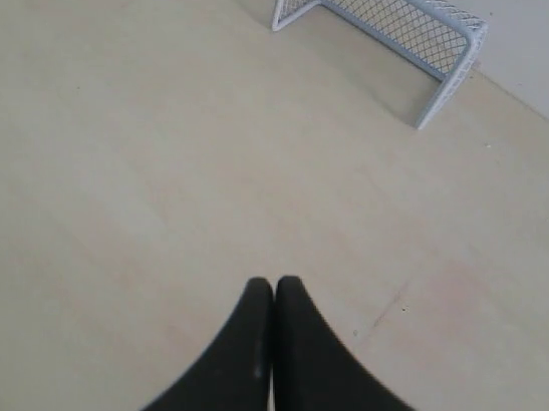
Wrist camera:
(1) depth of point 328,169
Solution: That's 18.6in.
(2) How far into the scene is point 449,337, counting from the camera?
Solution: Close to 15.9in.
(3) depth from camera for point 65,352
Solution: Point 65,352 sits about 13.9in away.
